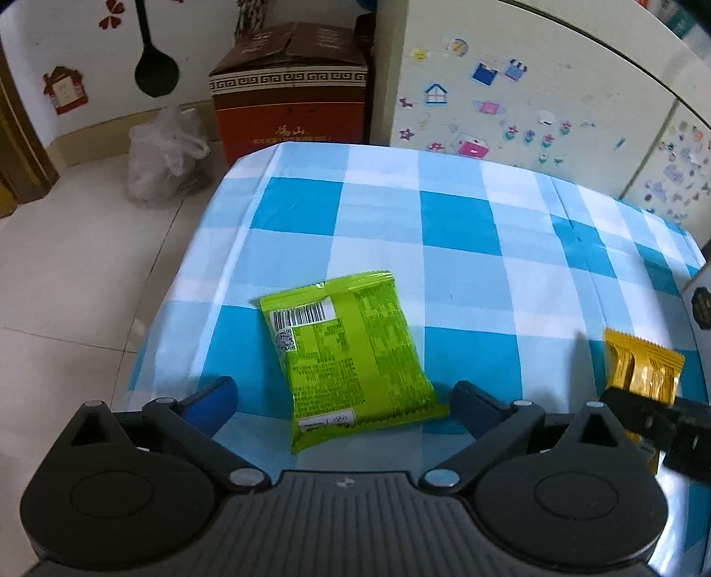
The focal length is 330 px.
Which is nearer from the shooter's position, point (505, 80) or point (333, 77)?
point (505, 80)

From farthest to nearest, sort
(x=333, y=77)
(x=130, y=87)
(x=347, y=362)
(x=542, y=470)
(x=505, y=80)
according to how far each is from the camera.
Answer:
(x=130, y=87), (x=333, y=77), (x=505, y=80), (x=347, y=362), (x=542, y=470)

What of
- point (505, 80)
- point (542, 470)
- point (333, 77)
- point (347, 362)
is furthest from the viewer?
point (333, 77)

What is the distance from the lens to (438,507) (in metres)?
0.051

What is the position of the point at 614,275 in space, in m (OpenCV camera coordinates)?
(0.208, -0.023, 0.193)

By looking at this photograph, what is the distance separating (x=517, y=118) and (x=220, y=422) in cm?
28.8

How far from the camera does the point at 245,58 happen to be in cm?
32.6

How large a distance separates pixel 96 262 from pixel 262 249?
1.855 feet

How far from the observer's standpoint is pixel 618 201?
24.8 cm

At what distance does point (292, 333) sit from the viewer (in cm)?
15.3

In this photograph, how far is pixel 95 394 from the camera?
0.401 metres

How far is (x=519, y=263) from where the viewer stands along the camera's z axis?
19.2 cm

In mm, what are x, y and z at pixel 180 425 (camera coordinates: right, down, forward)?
(-45, 33, 78)

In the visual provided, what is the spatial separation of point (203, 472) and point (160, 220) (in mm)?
654

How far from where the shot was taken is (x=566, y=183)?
0.246 meters

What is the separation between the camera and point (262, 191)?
0.719ft

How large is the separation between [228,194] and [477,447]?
8.64 inches

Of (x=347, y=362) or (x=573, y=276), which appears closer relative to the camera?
(x=347, y=362)

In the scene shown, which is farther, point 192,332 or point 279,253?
point 279,253

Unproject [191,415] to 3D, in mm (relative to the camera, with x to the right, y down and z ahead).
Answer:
(-52, 37, 99)

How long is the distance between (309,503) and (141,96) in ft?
3.040

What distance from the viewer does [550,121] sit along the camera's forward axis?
20.4 cm

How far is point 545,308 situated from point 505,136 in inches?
6.01
